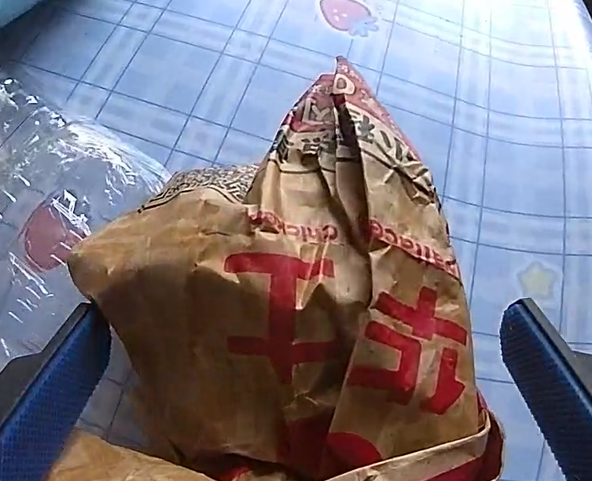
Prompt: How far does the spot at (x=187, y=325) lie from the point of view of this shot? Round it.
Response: 4 in.

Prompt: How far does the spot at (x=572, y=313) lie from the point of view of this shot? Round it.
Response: 6 in.

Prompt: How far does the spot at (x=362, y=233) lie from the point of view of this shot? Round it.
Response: 4 in.

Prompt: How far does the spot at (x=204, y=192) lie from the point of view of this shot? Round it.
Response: 4 in.

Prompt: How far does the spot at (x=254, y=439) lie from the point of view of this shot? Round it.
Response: 4 in.

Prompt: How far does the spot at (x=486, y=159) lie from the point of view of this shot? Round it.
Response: 7 in.

